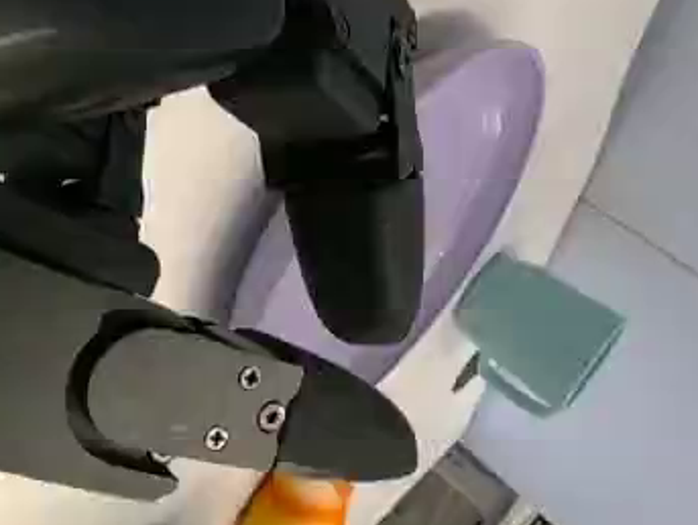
How far from the camera would you say the spot at pixel column 593, row 416 is? Use a full sentence. -> The spot at pixel column 593, row 416 appears at a camera distance of 798 mm.
Give the depth of the spot at pixel column 194, row 517 relative to the camera. Use a full sentence. -> In this image, the depth of the spot at pixel column 194, row 517 is roughly 402 mm.
How far does the camera sit from the spot at pixel column 642, row 371? Use a full sentence. -> The spot at pixel column 642, row 371 lies at roughly 726 mm from the camera.
So how far is the spot at pixel column 534, row 82 from the spot at pixel column 194, row 517? Use a full sentence. -> Going straight from the spot at pixel column 534, row 82 to the spot at pixel column 194, row 517 covers 266 mm.
Compare the spot at pixel column 196, row 110 with the spot at pixel column 666, row 90: which one is closer to the camera? Use a full sentence. -> In this photo, of the spot at pixel column 196, row 110 and the spot at pixel column 666, row 90, the one closer to the camera is the spot at pixel column 196, row 110.
